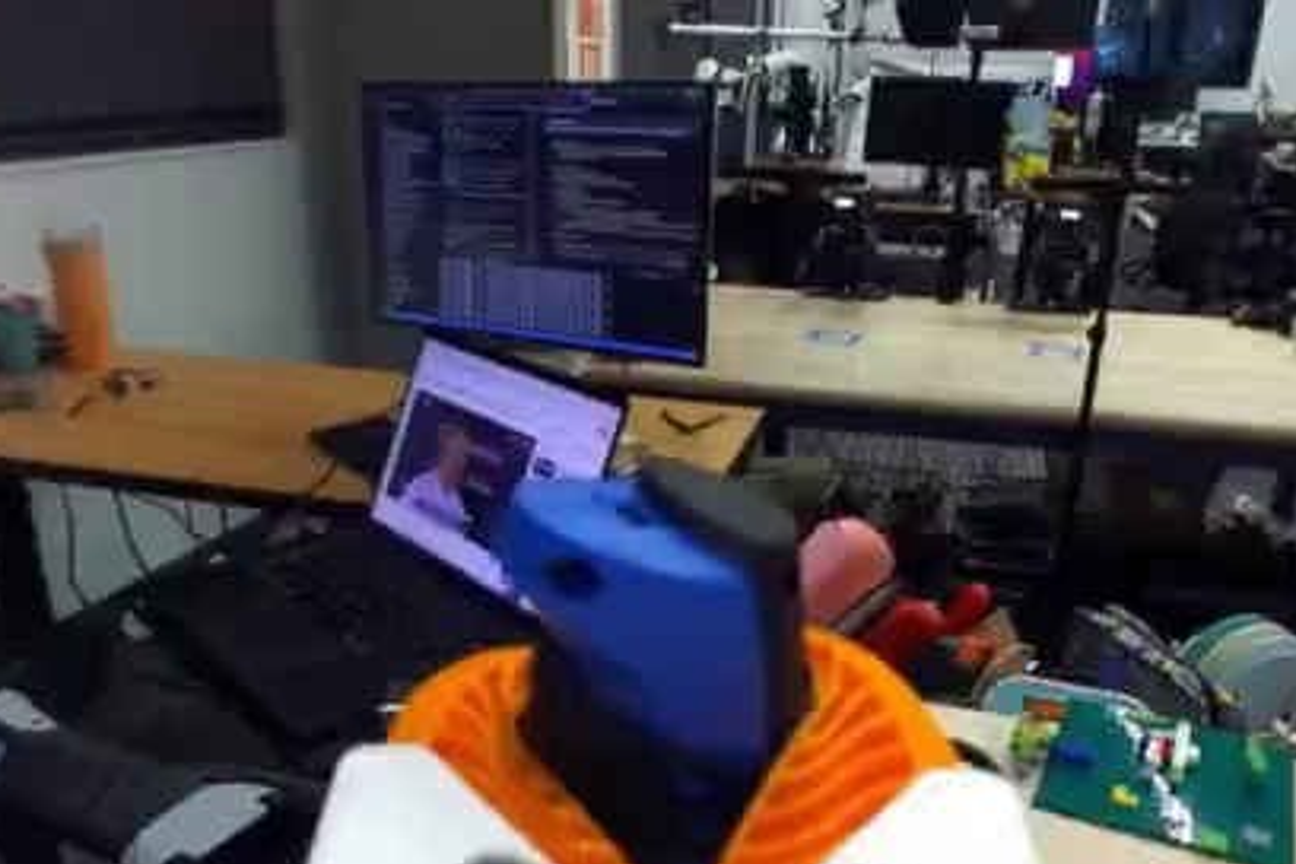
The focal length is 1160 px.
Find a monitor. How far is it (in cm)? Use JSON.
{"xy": [538, 179], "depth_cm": 159.0}
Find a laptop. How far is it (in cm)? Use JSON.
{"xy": [319, 621], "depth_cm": 100.4}
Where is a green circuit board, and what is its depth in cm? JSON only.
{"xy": [1161, 779], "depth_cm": 80.3}
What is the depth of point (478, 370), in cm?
111.2
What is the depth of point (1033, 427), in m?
2.033
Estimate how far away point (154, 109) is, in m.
2.671
